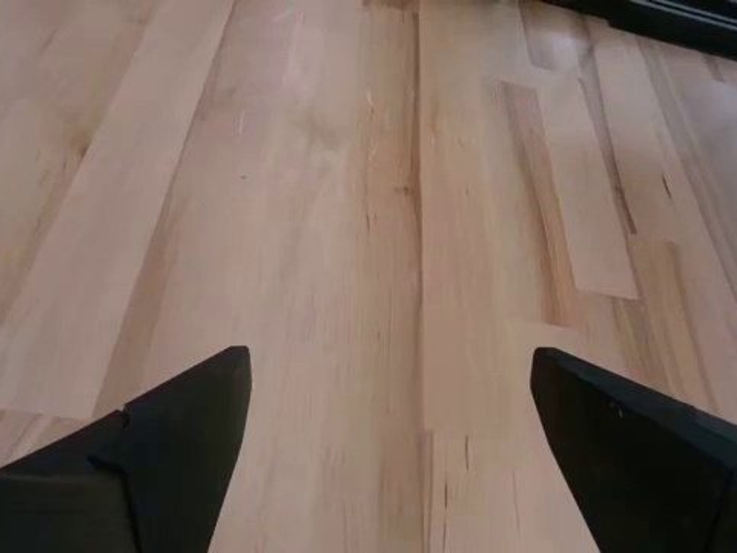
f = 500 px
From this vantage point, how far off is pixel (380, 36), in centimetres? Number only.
36.8
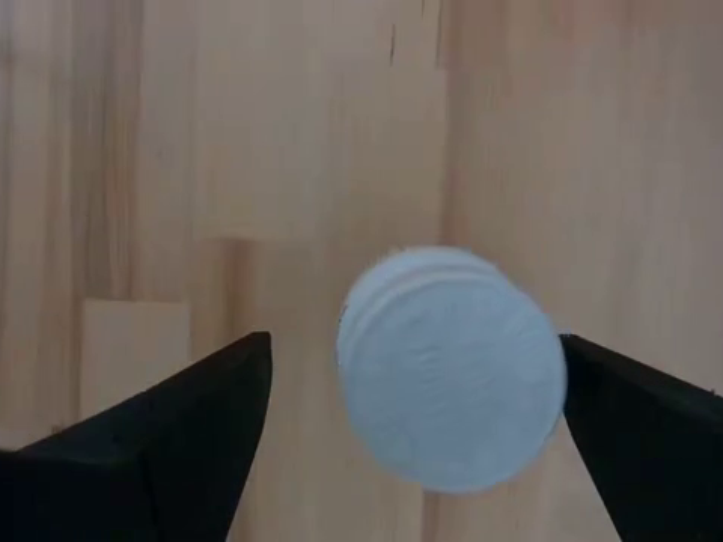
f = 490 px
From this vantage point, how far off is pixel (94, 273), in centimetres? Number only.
18.8
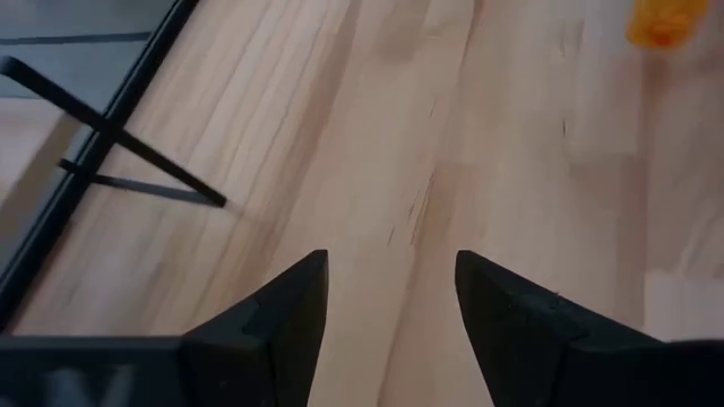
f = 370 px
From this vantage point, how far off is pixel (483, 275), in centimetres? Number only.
8.7
